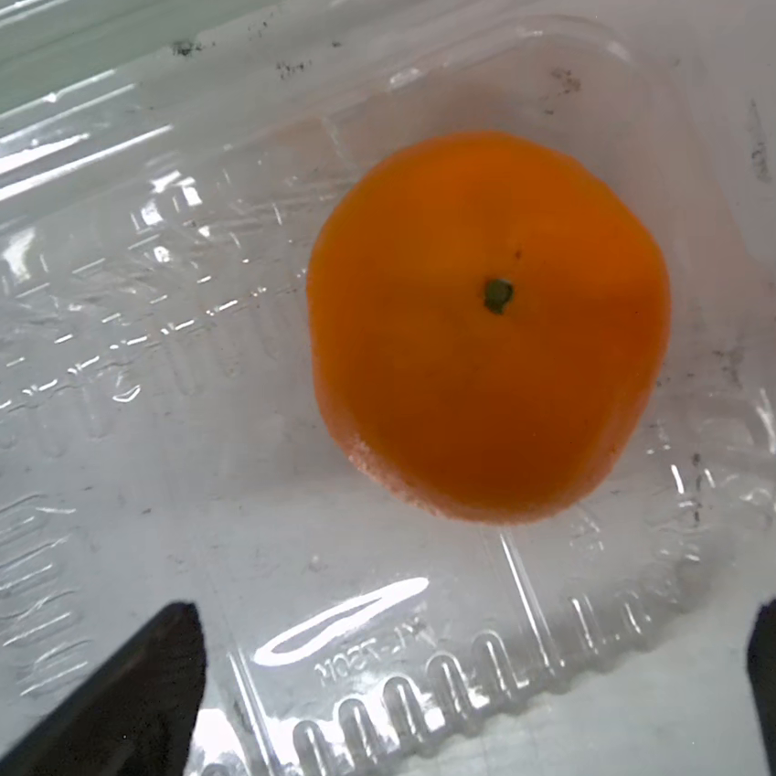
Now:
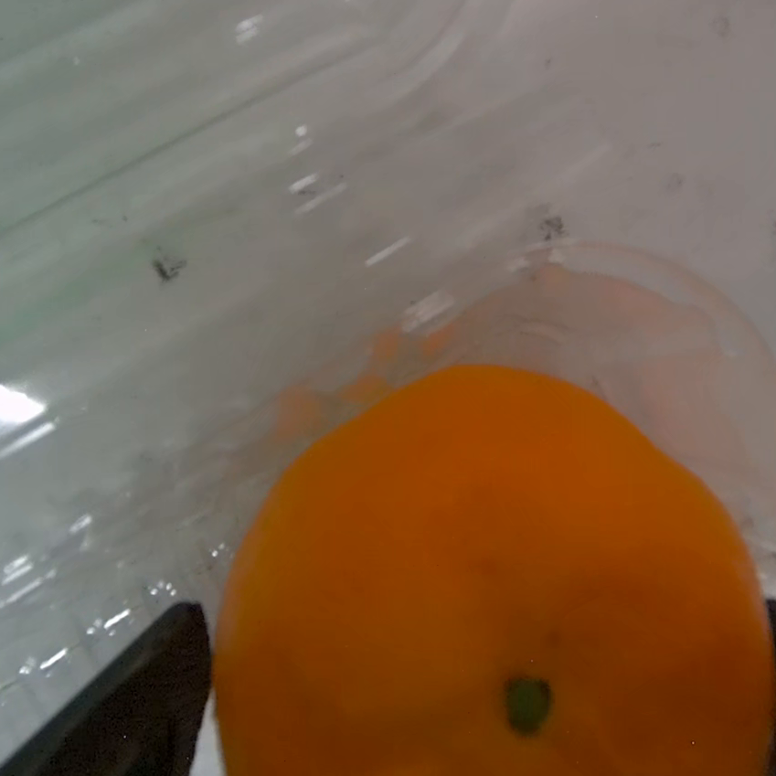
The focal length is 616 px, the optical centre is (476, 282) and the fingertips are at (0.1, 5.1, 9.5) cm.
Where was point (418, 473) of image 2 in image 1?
[449, 155]
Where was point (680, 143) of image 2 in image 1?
[683, 28]
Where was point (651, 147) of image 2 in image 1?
[661, 30]
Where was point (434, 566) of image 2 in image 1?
[451, 207]
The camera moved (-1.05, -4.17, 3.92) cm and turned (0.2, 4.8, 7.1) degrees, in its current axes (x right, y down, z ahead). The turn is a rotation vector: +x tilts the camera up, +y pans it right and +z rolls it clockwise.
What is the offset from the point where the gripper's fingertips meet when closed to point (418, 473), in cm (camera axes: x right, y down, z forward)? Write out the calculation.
Match in image 1: (449, 155)
Lens distortion: small, but non-square pixels can throw off triangulation
Estimated depth ≈ 7.5 cm
Right of the camera = (x − centre x) × depth / focal length = (418 − 476) × 7.5 / 616 = -0.7 cm
Down from the camera = (y − centre y) × depth / focal length = (473 − 282) × 7.5 / 616 = 2.3 cm
From the fingertips = (right, down, depth) − fingertips = (-0.7, 2.3, 7.5) − (0.1, 5.1, 9.5) = (-0.8, -2.8, -2.0) cm
Would the fingertips close on that exact spot? no
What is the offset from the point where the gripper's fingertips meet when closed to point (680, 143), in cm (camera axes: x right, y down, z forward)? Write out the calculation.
Match in image 1: (683, 28)
Lens distortion: small, but non-square pixels can throw off triangulation
Estimated depth ≈ 13.5 cm
Right of the camera ≈ 4.5 cm
Down from the camera ≈ -2.8 cm
From the fingertips = (right, down, depth) − fingertips = (4.5, -2.8, 13.5) − (0.1, 5.1, 9.5) = (4.4, -7.9, 4.0) cm
Would the fingertips close on that exact spot? no
